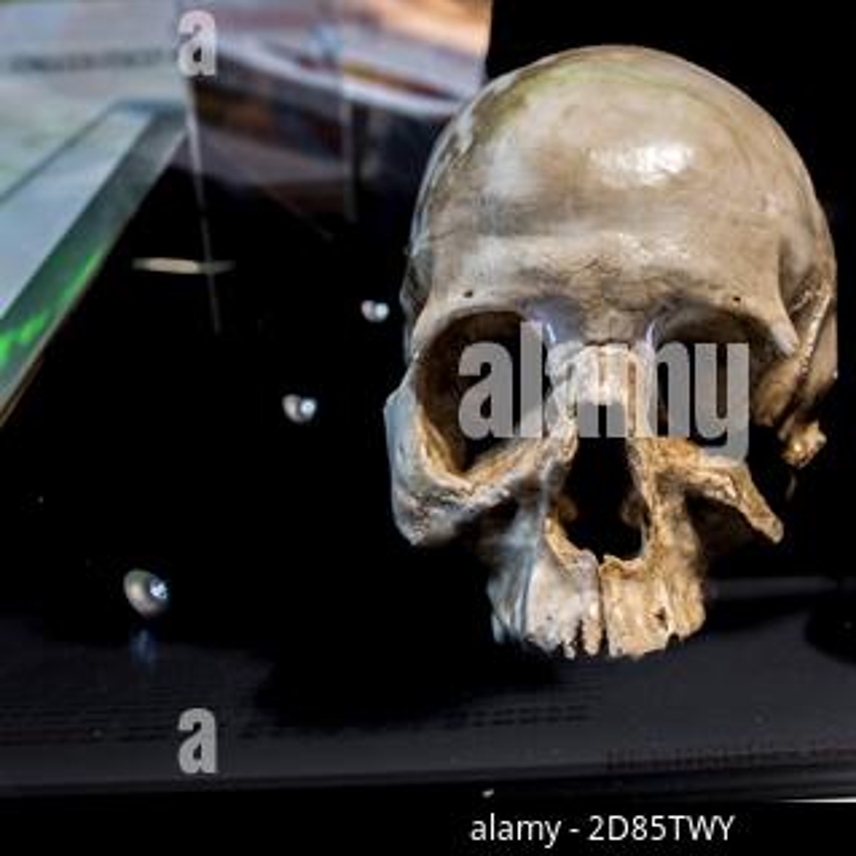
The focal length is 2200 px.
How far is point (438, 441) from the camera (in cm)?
67.2
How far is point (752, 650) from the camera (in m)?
0.70
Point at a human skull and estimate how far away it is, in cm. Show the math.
Pixel: (602, 288)
Edge pixels: (564, 653), (645, 52)
Size in pixels = √((645 − 564)² + (653 − 52)²) = 606 px
True size ≈ 18.0 cm
Depth = focal length × true size ÷ size in pixels = 2200 × 18.0 ÷ 606 = 65.3 cm
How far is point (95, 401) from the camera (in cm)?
80.6
